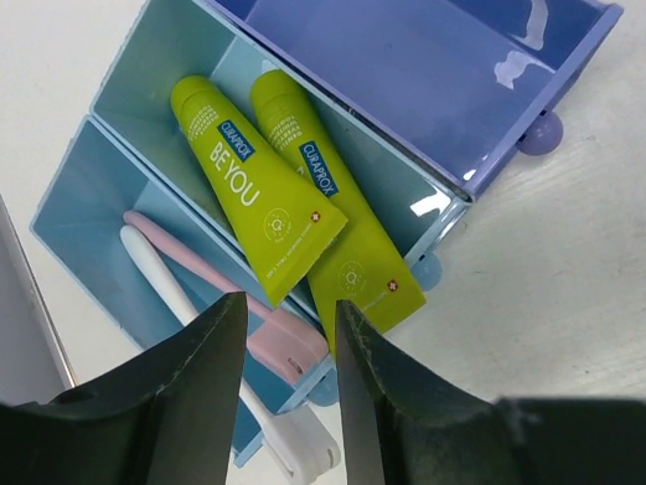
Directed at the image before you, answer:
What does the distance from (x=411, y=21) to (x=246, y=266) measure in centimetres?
14.9

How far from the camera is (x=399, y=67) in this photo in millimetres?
250

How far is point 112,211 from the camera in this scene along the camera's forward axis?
11.25 inches

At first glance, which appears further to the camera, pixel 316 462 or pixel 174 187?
pixel 174 187

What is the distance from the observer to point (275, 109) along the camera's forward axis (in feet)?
0.747

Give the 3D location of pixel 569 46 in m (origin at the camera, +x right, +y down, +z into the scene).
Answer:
(0.099, -0.078, 0.198)

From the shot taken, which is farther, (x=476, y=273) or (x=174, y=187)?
(x=476, y=273)

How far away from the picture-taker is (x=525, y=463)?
3.1 cm

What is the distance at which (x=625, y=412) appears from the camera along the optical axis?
3.3 cm

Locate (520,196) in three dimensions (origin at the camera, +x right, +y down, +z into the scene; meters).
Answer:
(0.095, -0.022, 0.238)

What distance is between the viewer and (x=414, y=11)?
0.246 metres

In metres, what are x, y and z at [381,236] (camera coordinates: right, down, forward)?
(0.022, -0.002, 0.185)

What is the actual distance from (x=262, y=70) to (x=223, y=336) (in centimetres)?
19.9

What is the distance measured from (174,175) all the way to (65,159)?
59 mm

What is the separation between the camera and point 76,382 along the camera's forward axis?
0.348m

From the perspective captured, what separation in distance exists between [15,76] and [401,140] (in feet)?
1.027

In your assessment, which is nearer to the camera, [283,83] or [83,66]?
[283,83]

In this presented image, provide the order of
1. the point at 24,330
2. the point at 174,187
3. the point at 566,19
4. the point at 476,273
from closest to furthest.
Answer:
the point at 566,19, the point at 174,187, the point at 476,273, the point at 24,330

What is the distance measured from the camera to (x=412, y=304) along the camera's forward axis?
17.0cm

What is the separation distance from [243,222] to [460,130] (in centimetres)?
11.7

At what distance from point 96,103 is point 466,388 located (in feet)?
0.761

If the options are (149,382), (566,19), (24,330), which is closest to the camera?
(149,382)

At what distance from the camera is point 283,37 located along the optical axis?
269 mm
